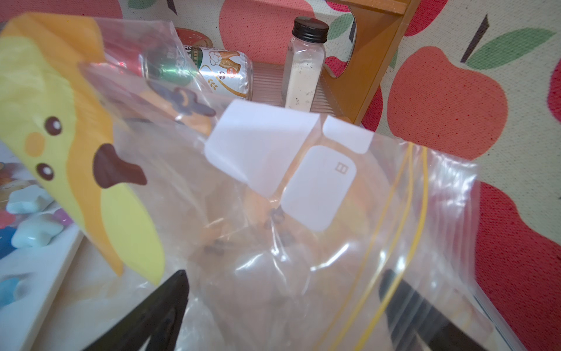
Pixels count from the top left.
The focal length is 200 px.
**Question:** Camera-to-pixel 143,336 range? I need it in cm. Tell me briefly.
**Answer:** The depth is 6.9 centimetres.

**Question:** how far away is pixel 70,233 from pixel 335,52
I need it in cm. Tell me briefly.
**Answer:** 49.8 centimetres

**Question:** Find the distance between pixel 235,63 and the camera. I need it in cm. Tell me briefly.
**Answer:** The depth is 23.4 centimetres.

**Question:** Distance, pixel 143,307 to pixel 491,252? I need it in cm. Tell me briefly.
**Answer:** About 34.1 centimetres, straight-line.

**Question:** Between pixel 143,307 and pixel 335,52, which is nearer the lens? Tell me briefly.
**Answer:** It's pixel 143,307.

